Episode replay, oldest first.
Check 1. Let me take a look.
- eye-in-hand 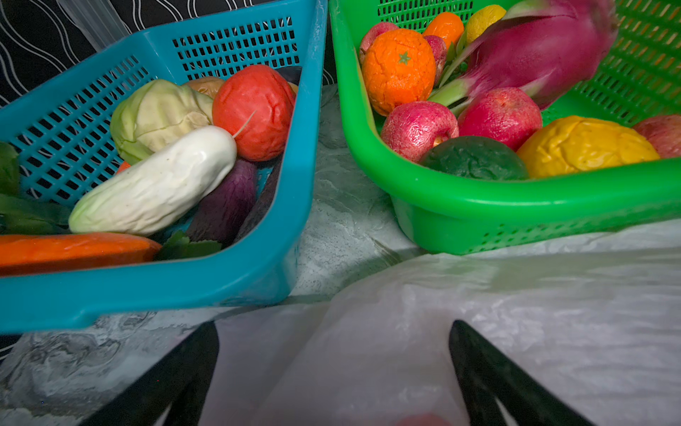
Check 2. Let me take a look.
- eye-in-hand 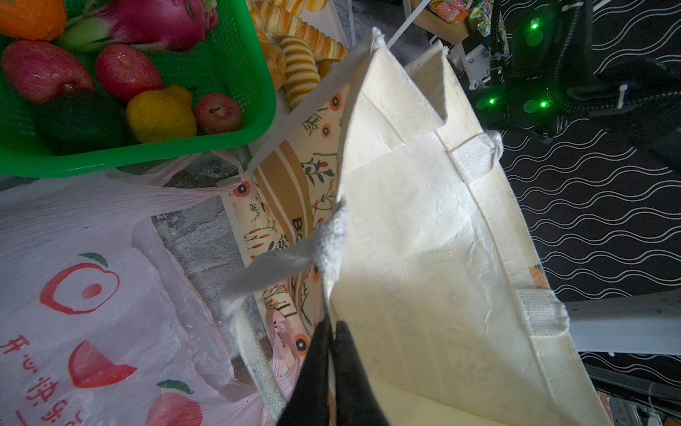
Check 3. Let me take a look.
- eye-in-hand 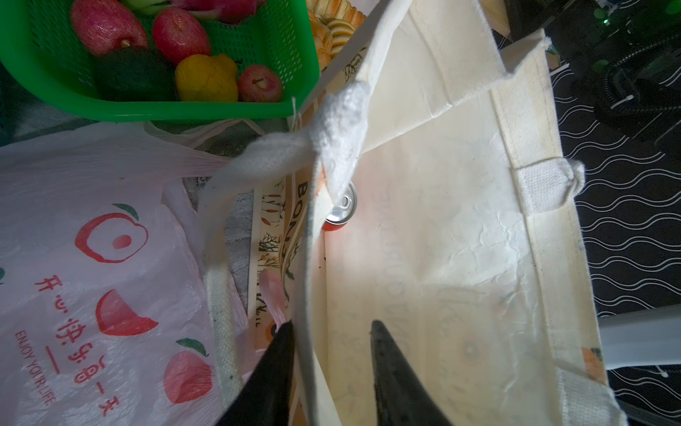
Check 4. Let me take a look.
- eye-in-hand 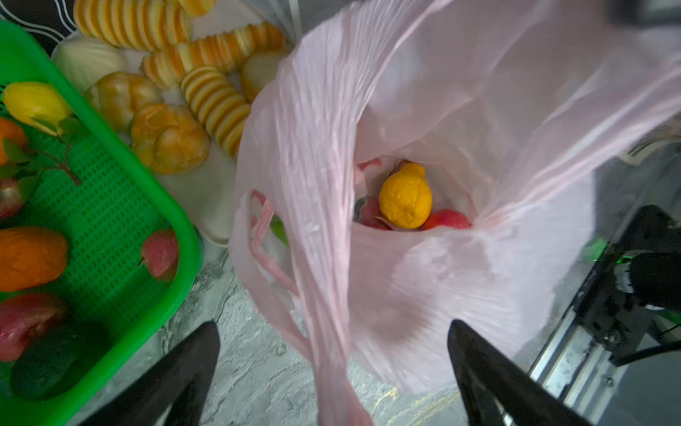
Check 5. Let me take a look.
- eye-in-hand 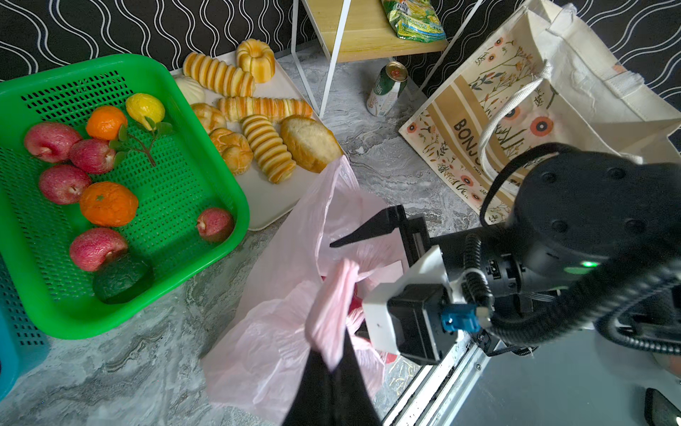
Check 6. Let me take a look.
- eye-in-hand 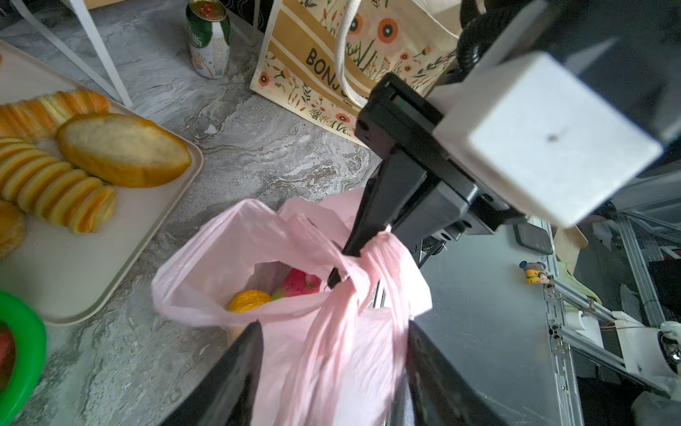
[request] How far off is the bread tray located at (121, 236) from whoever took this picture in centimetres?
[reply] Estimated at 32.5 cm.
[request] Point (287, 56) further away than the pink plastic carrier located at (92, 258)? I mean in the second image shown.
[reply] yes
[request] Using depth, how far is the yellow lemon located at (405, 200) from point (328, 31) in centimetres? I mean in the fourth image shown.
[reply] It comes to 22.4 cm.
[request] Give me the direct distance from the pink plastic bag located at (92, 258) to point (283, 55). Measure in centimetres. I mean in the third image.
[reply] Approximately 31.3 cm.
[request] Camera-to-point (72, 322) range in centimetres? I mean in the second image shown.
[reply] Maybe 24.3 cm.
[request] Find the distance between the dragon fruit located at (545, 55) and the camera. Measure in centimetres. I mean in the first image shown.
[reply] Somewhere near 19.1 cm.
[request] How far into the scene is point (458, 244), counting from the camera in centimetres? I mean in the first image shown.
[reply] That's 14.3 cm.
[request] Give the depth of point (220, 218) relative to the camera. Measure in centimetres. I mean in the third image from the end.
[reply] About 31.6 cm.
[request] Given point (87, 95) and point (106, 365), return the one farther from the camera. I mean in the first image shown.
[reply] That's point (87, 95).
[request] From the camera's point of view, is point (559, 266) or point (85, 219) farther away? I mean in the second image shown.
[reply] Farther: point (559, 266)
